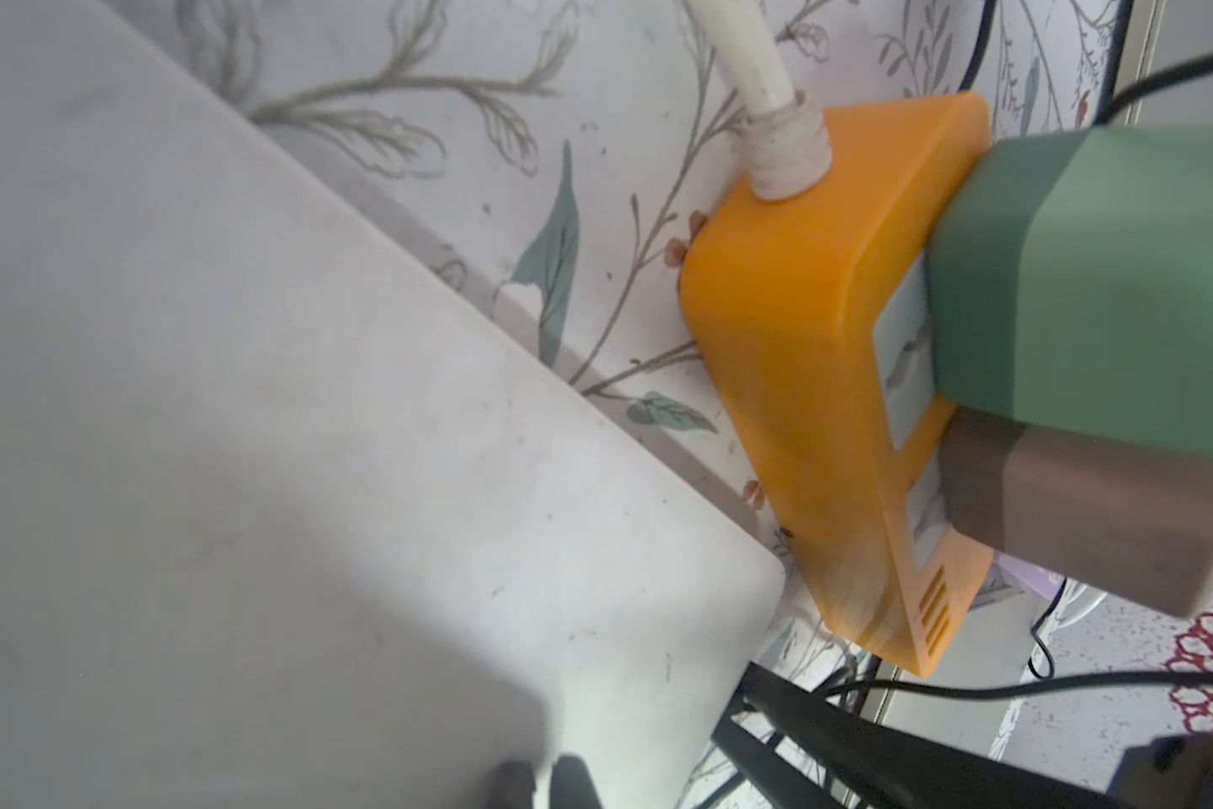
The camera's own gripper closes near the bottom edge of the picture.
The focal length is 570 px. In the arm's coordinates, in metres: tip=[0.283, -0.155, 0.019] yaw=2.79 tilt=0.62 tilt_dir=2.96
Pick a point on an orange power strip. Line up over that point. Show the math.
Orange power strip: pixel (818, 315)
Spot straight below the gripper: (536, 764)
Offset right in the picture ≈ 0.043 m
Offset up in the picture ≈ 0.070 m
Picture right, in the arm's axes = (cos(yaw), sin(yaw)) = (cos(2.79), sin(2.79)) = (-0.939, 0.344)
Picture up, in the arm's axes = (-sin(yaw), cos(yaw)) = (-0.344, -0.939)
Move = offset right · picture right + offset up · picture up = 0.043 · (-0.939, 0.344) + 0.070 · (-0.344, -0.939) = (-0.064, -0.051) m
New position = tip + move = (0.283, -0.155) + (-0.064, -0.051) = (0.219, -0.206) m
Distance to move = √((-0.064)² + (-0.051)²) = 0.082 m
Lined up to begin with (within 0.02 m)? 0.082 ≥ 0.02, so no
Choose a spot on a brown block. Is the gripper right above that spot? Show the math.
Brown block: pixel (1083, 509)
Spot straight below the gripper: (536, 764)
Offset right in the picture ≈ 0.101 m
Offset up in the picture ≈ 0.034 m
Picture right, in the arm's axes = (cos(yaw), sin(yaw)) = (cos(2.79), sin(2.79)) = (-0.939, 0.344)
Picture up, in the arm's axes = (-sin(yaw), cos(yaw)) = (-0.344, -0.939)
Move = offset right · picture right + offset up · picture up = 0.101 · (-0.939, 0.344) + 0.034 · (-0.344, -0.939) = (-0.107, 0.003) m
New position = tip + move = (0.283, -0.155) + (-0.107, 0.003) = (0.176, -0.152) m
Distance to move = √((-0.107)² + 0.003²) = 0.107 m
Lined up (within 0.02 m)? 0.107 ≥ 0.02, so no
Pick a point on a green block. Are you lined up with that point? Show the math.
Green block: pixel (1187, 272)
Spot straight below the gripper: (536, 764)
Offset right in the picture ≈ 0.067 m
Offset up in the picture ≈ 0.076 m
Picture right, in the arm's axes = (cos(yaw), sin(yaw)) = (cos(2.79), sin(2.79)) = (-0.939, 0.344)
Picture up, in the arm's axes = (-sin(yaw), cos(yaw)) = (-0.344, -0.939)
Move = offset right · picture right + offset up · picture up = 0.067 · (-0.939, 0.344) + 0.076 · (-0.344, -0.939) = (-0.089, -0.048) m
New position = tip + move = (0.283, -0.155) + (-0.089, -0.048) = (0.194, -0.203) m
Distance to move = √((-0.089)² + (-0.048)²) = 0.101 m
Lined up (within 0.02 m)? 0.101 ≥ 0.02, so no
